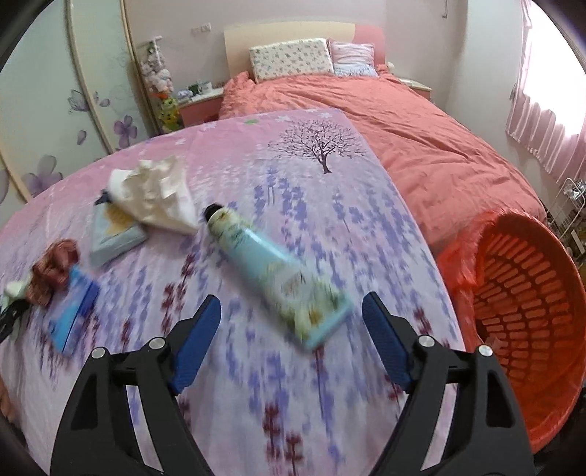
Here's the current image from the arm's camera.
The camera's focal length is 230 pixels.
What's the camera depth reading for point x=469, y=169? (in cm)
63.9
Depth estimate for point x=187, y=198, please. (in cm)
16.3
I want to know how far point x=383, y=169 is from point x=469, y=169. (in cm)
74.8
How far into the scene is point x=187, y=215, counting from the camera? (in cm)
15.6
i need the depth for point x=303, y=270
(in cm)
13.1
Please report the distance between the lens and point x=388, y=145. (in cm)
74.6
